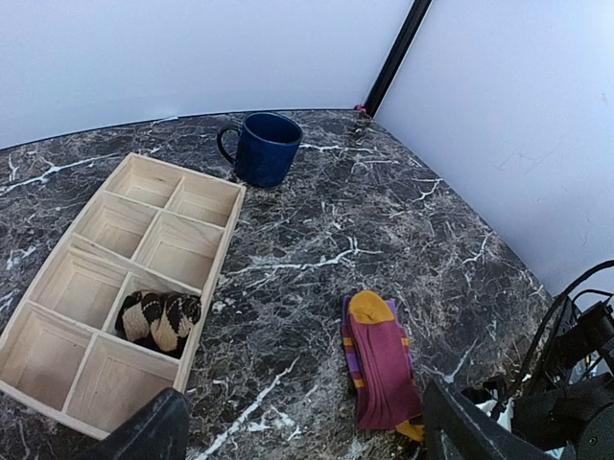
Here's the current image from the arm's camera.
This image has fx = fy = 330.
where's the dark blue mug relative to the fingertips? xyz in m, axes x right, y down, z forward -0.052, -0.142, 0.365
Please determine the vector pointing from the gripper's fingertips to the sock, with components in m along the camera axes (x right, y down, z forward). 0.084, 0.073, 0.256
